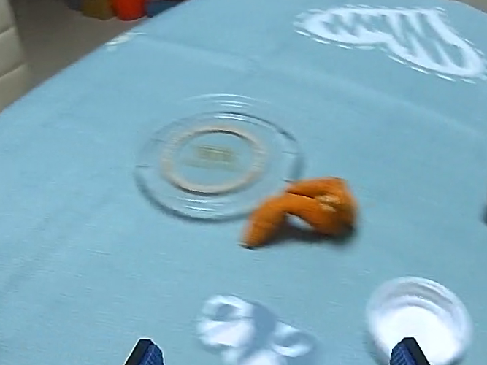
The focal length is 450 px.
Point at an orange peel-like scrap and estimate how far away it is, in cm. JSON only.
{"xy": [323, 203], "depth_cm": 19.9}
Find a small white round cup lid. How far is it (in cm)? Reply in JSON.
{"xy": [416, 308], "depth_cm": 17.8}
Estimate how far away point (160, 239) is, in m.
0.205
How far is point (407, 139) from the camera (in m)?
0.256
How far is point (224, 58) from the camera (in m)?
0.313
